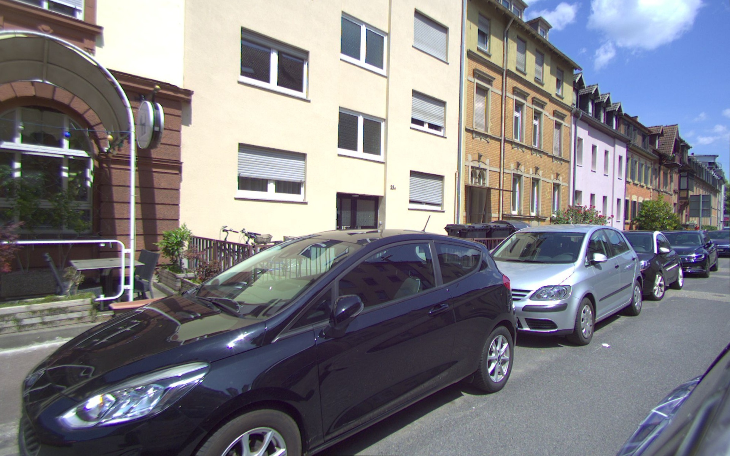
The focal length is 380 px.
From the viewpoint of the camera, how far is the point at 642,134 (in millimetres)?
32881

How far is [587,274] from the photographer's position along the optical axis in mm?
5075

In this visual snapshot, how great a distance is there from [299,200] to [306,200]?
0.64 feet

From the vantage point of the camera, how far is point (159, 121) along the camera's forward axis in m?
6.74

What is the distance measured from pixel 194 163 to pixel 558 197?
65.3ft

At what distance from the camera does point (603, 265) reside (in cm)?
566

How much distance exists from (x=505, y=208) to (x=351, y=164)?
8.83 meters

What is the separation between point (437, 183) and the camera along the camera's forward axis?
46.7 feet

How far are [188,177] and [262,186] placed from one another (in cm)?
201

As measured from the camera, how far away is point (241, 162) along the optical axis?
928 cm

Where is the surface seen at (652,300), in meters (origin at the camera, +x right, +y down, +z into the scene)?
(6.08, 1.53, 7.85)

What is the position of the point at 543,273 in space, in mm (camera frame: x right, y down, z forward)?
(2453, 634, 5043)

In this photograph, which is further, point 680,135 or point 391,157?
point 680,135

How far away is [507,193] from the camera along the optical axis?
1718cm

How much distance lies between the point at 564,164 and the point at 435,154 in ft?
38.4

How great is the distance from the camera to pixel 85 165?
7.44 meters

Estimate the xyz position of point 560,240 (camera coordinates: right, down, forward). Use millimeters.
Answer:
(4075, 338, 7685)

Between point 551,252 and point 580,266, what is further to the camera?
point 551,252

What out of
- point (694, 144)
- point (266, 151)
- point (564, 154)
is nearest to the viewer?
point (266, 151)

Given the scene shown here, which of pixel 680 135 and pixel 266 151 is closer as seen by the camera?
pixel 266 151

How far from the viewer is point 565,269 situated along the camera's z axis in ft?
16.4

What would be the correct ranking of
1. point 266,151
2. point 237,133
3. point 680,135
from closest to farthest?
1. point 237,133
2. point 266,151
3. point 680,135

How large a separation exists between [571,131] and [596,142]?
13.8ft
